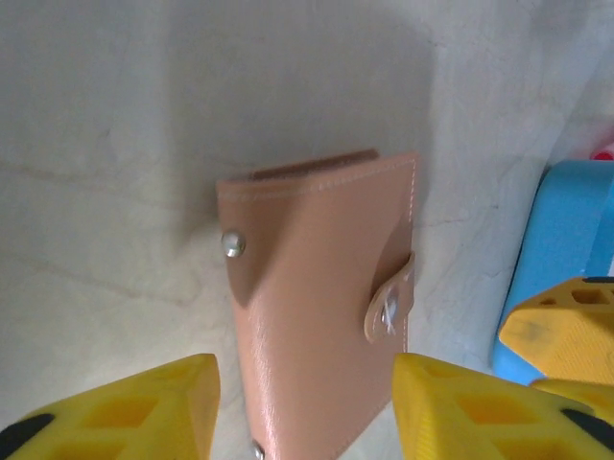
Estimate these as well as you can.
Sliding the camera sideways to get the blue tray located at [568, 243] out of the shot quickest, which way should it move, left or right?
left
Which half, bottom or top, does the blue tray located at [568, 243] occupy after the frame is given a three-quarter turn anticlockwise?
bottom
